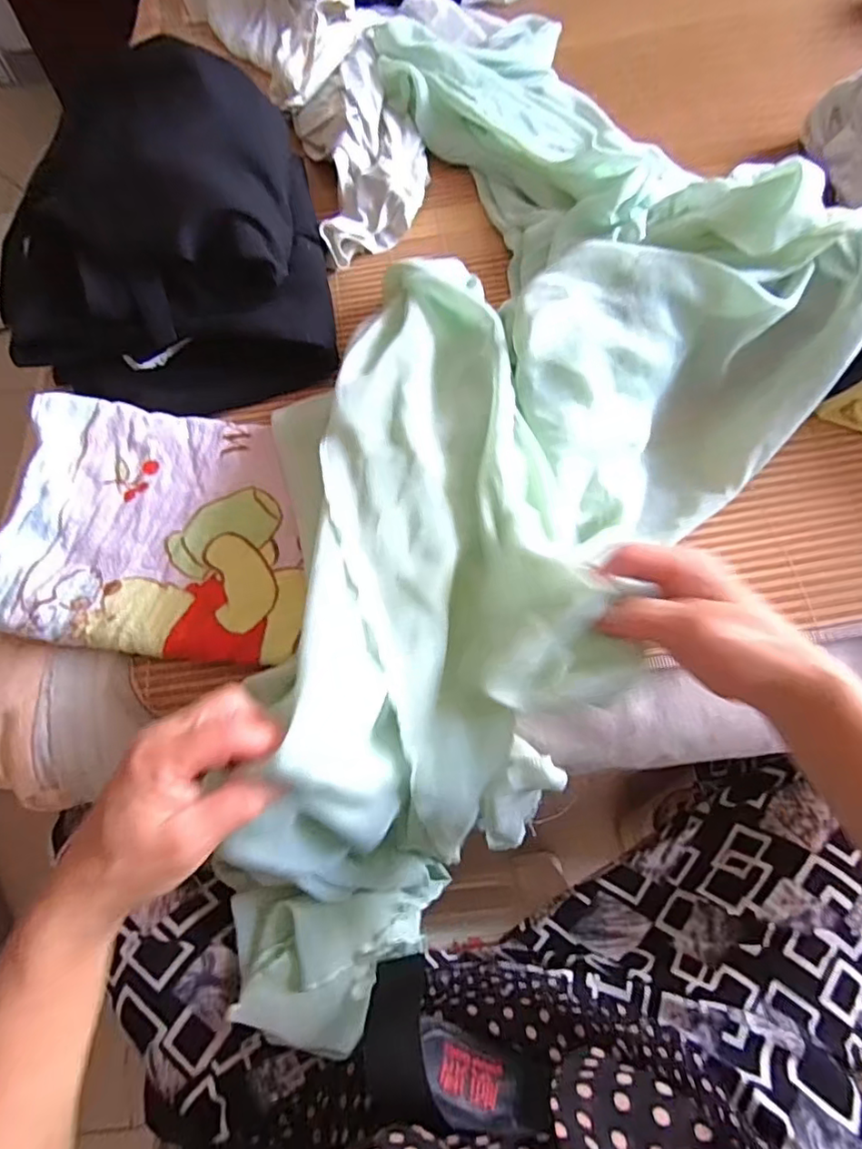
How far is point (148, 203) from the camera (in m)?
0.44
